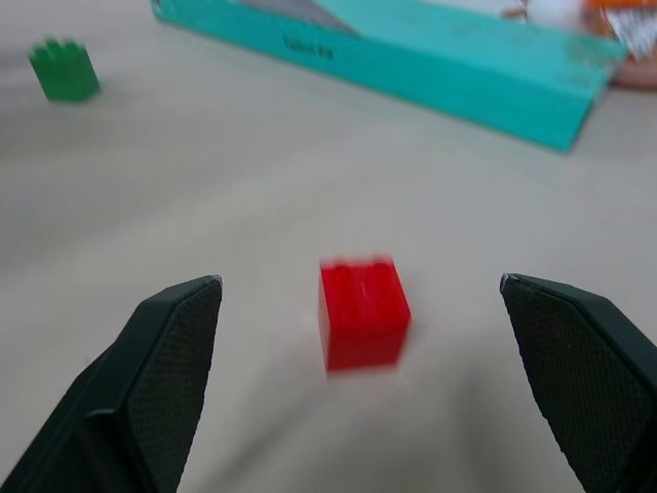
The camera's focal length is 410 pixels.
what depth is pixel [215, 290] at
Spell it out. ten centimetres
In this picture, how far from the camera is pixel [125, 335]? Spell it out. seven centimetres
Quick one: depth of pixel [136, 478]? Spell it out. six centimetres
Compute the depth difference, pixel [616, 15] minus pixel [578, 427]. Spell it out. thirty-five centimetres
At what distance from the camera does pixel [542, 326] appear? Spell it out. eight centimetres
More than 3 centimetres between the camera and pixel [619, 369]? yes
